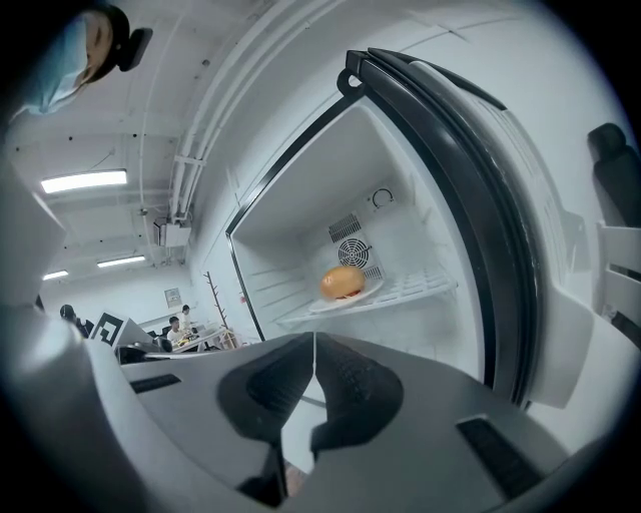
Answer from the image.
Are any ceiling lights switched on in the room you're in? Yes, several long ceiling lights are on.
Between the food near (343, 283) and pixel (366, 246), how much farther out is the latter? Roughly is fine. 0.09 metres
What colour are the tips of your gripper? Black
If I drew a straight line from the food near (343, 283) to pixel (366, 246), how long would it be? Roughly is fine. 0.13 metres
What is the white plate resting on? The plate is resting on a white wire shelf inside the fridge.
I'd like to know which is nearer the camera: pixel (249, 277) or pixel (194, 138). pixel (249, 277)
